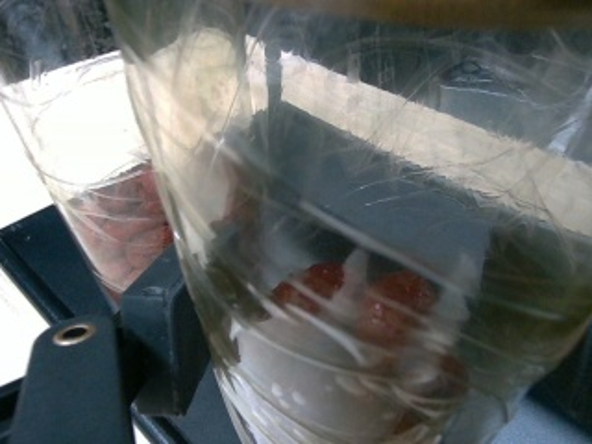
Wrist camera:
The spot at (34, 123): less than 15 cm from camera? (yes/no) Yes
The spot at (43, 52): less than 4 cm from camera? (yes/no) No
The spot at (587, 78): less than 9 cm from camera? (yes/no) No
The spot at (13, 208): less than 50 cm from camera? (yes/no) Yes
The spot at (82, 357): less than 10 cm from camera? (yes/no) Yes
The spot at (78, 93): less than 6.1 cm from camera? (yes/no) No
